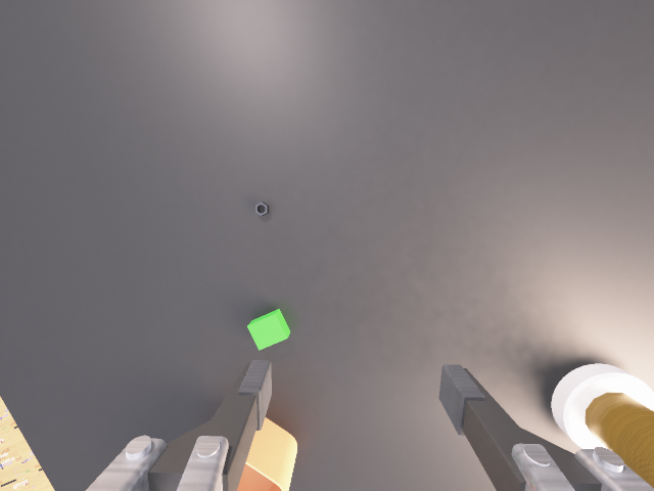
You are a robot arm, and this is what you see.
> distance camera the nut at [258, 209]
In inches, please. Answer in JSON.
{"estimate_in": 11.8}
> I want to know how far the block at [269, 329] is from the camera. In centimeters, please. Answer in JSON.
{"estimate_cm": 30.0}
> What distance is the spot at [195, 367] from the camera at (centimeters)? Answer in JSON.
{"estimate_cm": 32.9}
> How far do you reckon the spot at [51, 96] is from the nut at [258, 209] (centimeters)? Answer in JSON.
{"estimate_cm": 26.1}
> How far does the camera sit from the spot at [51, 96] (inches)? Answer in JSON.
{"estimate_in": 12.1}
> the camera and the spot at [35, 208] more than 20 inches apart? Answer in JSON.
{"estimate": false}
